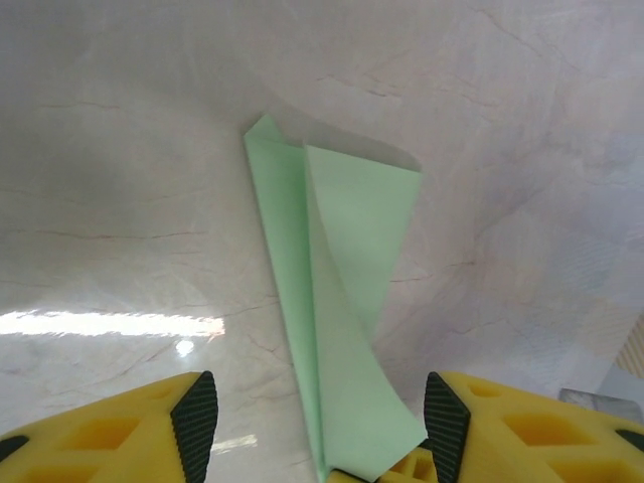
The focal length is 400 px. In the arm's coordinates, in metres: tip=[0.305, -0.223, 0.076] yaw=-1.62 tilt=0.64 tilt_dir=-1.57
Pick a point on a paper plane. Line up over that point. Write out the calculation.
Paper plane: pixel (336, 293)
Going straight down, the gripper lands at: (217, 289)
Error right in the image ≈ 0.047 m
Error up in the image ≈ -0.015 m
Image right, in the arm's axes = (cos(yaw), sin(yaw)) = (cos(-1.62), sin(-1.62)) = (-0.049, -0.999)
Image up, in the arm's axes = (-sin(yaw), cos(yaw)) = (0.999, -0.049)
Move = error right × image right + error up × image up = 0.047 × (-0.049, -0.999) + (-0.015) × (0.999, -0.049) = (-0.017, -0.046) m
Goal = tip + move = (0.305, -0.223) + (-0.017, -0.046) = (0.288, -0.269) m
Distance to move = √((-0.017)² + (-0.046)²) = 0.049 m
Lined up to begin with (within 0.02 m)? 0.049 ≥ 0.02, so no
